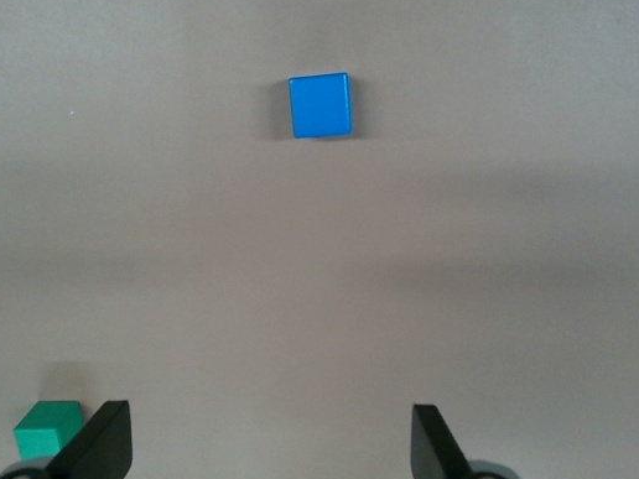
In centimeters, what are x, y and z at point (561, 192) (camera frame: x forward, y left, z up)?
(47.2, -23.7, 4.6)

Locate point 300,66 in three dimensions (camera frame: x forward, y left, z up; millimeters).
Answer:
(436, 18, 158)

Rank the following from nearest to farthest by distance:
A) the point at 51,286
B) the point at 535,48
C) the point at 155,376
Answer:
the point at 535,48
the point at 51,286
the point at 155,376

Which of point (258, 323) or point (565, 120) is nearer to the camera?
point (565, 120)

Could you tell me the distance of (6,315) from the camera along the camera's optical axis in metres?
0.514

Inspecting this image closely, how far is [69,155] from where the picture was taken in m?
0.459

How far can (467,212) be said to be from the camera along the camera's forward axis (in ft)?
1.570

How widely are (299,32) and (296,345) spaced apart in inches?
12.49

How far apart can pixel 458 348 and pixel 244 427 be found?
26.4 centimetres

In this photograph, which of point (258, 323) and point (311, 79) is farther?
point (258, 323)

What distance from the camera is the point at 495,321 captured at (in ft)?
1.692

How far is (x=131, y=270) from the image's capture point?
497 millimetres

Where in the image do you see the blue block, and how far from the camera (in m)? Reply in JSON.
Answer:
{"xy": [317, 105], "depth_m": 0.400}

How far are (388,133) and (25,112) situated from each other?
34.5cm

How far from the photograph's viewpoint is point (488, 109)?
1.471 feet

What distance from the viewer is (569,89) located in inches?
17.43

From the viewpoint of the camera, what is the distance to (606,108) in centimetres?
44.8

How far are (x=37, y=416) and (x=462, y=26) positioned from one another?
1.963ft
